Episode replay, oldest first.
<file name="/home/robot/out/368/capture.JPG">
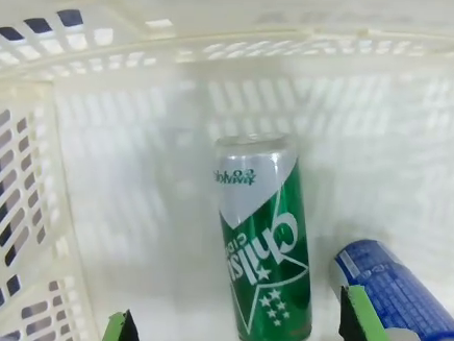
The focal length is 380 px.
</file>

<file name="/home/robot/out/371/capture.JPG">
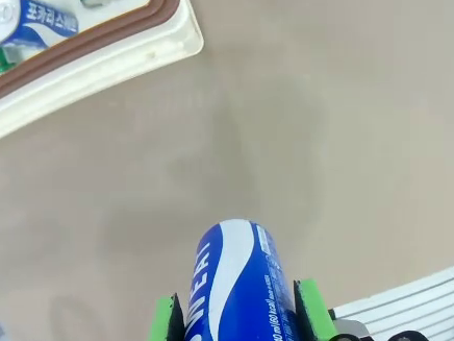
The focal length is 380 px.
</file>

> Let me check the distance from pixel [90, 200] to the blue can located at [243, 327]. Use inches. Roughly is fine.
about 13 inches
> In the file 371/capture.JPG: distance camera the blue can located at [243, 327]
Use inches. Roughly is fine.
about 5 inches
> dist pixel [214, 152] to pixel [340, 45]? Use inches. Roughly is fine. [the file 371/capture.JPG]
about 8 inches
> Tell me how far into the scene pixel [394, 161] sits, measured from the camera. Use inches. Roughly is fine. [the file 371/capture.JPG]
about 17 inches
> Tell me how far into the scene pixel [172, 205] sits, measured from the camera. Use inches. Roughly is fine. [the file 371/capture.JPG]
about 17 inches
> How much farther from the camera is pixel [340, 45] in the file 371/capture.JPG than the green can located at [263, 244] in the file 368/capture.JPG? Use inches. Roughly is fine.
8 inches
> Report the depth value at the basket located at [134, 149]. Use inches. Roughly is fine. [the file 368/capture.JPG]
about 10 inches
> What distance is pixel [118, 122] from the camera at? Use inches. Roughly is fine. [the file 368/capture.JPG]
about 9 inches
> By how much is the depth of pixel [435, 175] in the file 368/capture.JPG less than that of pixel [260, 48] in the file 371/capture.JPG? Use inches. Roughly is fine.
6 inches
